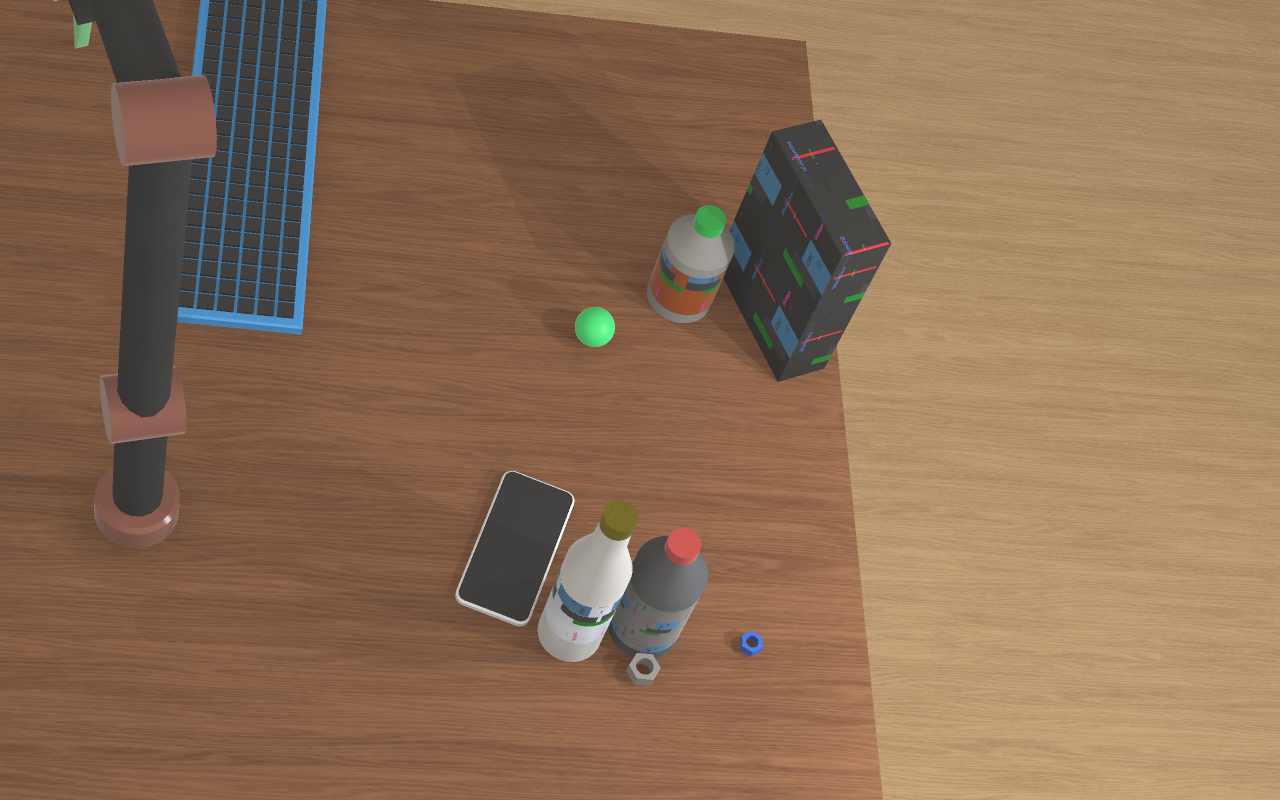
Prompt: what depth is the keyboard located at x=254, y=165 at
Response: 7.5 feet from the camera.

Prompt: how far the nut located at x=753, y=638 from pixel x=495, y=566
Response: About 0.8 feet apart.

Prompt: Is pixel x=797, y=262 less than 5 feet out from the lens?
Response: No

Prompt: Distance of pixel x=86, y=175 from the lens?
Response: It's about 7.4 feet away.

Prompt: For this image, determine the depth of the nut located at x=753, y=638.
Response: Depth: 7.0 feet.

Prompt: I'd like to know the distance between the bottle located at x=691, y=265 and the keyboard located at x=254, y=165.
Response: About 1.5 feet, straight-line.

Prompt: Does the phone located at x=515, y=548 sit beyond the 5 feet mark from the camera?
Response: Yes

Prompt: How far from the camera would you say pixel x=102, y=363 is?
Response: It's about 7.1 feet away.

